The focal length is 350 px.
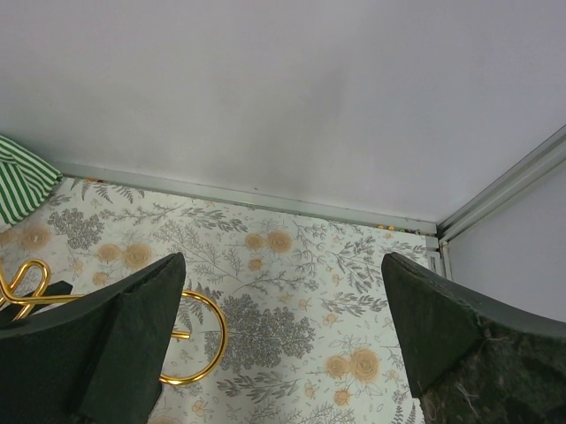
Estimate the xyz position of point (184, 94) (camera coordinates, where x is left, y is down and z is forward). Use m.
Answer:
(0.125, -0.149, 0.423)

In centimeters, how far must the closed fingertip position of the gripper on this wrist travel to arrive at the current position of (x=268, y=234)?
41.3

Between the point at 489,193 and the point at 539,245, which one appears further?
the point at 489,193

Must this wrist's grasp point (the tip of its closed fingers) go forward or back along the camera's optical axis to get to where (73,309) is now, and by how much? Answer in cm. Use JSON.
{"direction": "back", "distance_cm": 6.4}

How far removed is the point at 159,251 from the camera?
51.7 centimetres

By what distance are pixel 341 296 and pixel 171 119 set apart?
1.168ft

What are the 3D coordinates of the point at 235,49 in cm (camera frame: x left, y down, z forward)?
(5.3, -17.6, 36.2)

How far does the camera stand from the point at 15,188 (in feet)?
1.669

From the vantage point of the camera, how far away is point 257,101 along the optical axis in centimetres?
42.2

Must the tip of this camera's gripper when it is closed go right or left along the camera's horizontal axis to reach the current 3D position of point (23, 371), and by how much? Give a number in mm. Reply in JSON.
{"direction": "left", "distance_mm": 44}

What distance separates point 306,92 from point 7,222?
1.486ft

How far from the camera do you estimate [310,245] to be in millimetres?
565

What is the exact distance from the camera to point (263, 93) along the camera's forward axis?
0.411 metres

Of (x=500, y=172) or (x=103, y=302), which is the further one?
(x=500, y=172)

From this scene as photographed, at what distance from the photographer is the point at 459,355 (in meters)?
0.084

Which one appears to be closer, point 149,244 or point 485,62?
point 485,62

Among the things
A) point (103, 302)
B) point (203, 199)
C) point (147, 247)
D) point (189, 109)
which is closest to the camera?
point (103, 302)

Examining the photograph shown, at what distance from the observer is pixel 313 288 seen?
531 millimetres

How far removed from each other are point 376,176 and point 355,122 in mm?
124

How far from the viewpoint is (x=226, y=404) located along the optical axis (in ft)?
1.438

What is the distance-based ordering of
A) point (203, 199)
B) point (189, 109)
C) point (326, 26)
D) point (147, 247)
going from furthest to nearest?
point (203, 199) → point (147, 247) → point (189, 109) → point (326, 26)

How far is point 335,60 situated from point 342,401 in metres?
0.427

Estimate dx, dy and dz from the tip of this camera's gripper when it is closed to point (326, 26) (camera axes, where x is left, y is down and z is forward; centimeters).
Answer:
(-4.0, -20.2, 18.4)

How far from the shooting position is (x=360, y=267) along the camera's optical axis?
22.15 inches

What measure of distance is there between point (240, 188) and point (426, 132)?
0.308 m

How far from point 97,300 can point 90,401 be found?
0.024 meters

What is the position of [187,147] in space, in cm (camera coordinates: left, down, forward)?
(14.6, -10.1, 51.2)
